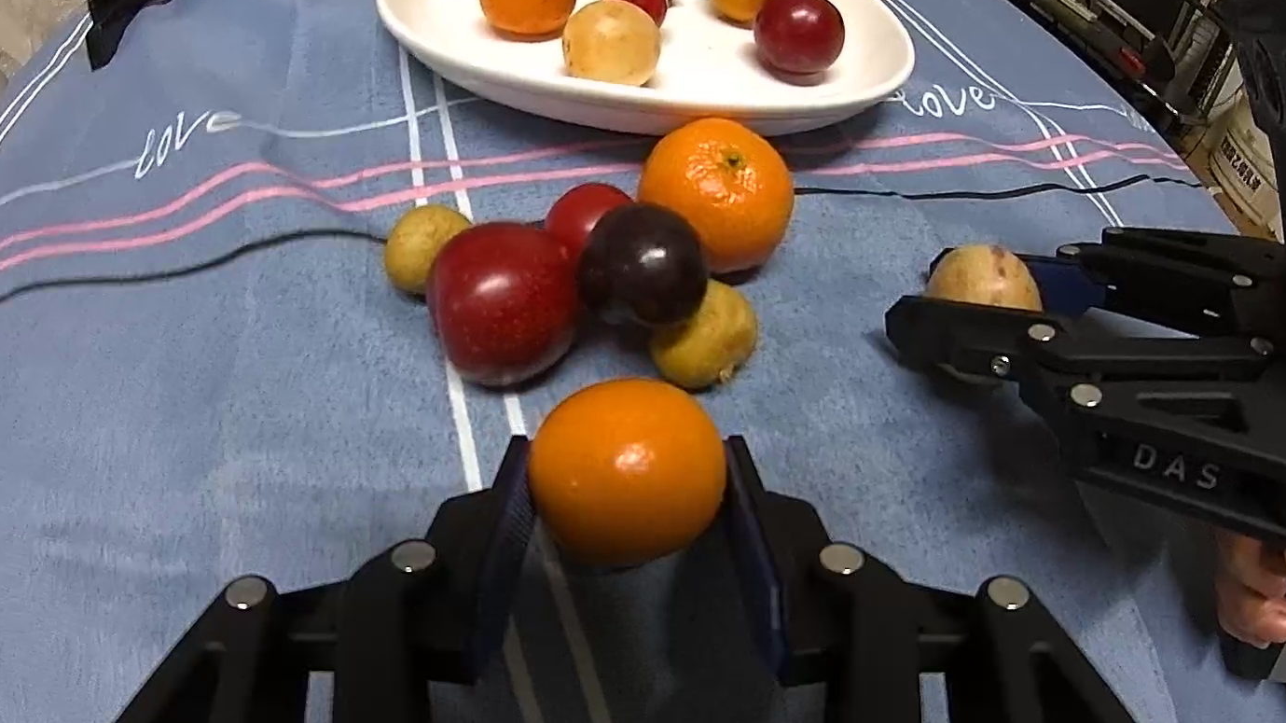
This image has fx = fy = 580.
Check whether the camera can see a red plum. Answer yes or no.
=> Yes
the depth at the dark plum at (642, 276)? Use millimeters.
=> Approx. 116 millimetres
